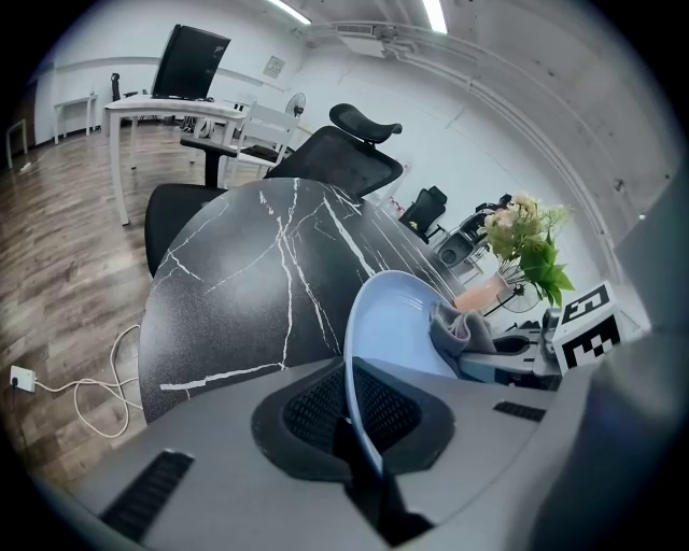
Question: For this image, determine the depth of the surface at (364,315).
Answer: 148 millimetres

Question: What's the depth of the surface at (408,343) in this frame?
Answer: 160 millimetres

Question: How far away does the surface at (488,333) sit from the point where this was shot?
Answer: 157 millimetres

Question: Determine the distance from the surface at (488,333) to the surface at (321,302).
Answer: 206 millimetres

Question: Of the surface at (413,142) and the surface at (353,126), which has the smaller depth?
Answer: The surface at (353,126)

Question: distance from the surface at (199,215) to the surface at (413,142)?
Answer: 3237 millimetres

